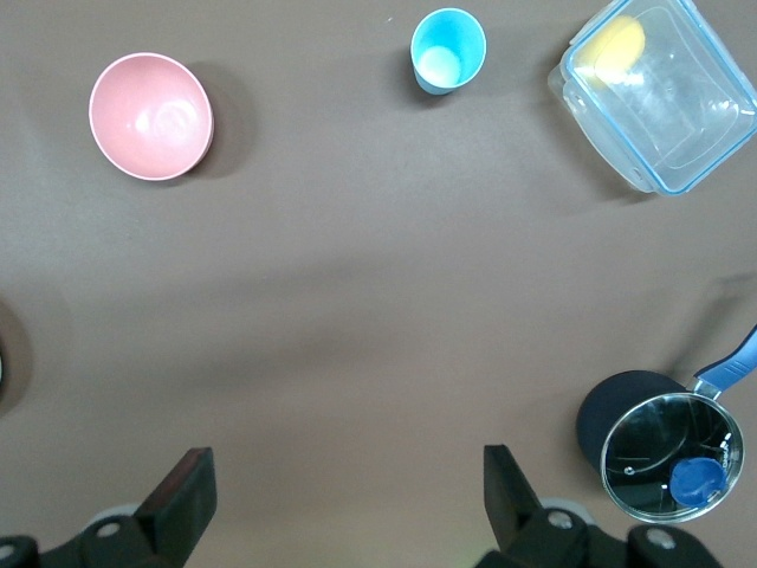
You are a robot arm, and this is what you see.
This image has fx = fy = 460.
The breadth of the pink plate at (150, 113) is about 13.7 cm.
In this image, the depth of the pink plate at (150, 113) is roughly 54.9 cm.
